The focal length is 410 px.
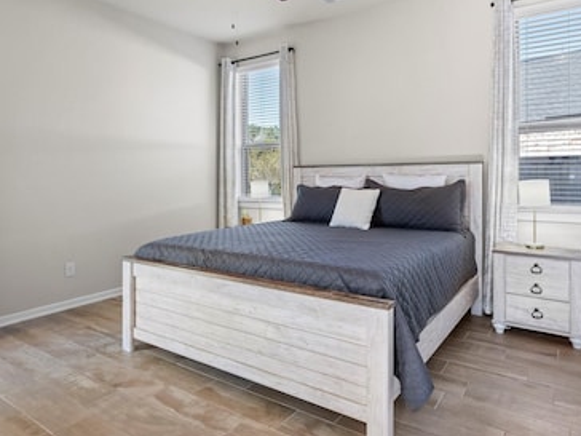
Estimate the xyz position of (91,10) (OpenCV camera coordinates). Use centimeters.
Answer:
(-189, -199, 382)

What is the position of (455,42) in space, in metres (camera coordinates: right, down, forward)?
(1.48, -1.58, 3.49)

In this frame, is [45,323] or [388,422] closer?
[388,422]

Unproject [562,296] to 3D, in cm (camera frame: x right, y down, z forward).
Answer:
(186, 52, 282)

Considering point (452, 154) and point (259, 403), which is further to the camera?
point (452, 154)

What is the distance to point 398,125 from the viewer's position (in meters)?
3.92

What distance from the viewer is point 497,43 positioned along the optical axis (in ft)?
10.6

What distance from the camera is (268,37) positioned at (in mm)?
4763

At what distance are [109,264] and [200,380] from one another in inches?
86.5

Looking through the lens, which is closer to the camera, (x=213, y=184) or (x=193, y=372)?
(x=193, y=372)

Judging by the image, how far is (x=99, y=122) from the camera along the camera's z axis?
4.00 meters

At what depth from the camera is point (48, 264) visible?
3766mm

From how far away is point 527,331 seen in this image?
3.12 metres

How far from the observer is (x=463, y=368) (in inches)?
101

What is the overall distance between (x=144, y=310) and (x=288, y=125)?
259cm

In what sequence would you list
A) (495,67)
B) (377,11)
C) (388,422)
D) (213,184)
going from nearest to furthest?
(388,422) < (495,67) < (377,11) < (213,184)

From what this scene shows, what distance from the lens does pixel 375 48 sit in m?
3.97

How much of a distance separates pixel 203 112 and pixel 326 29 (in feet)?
5.95

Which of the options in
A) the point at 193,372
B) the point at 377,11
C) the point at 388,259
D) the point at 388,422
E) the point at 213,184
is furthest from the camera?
the point at 213,184

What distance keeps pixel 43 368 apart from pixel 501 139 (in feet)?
11.9

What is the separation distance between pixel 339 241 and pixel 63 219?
2621mm

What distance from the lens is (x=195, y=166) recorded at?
5.06 meters

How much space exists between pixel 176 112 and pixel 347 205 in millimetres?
2453
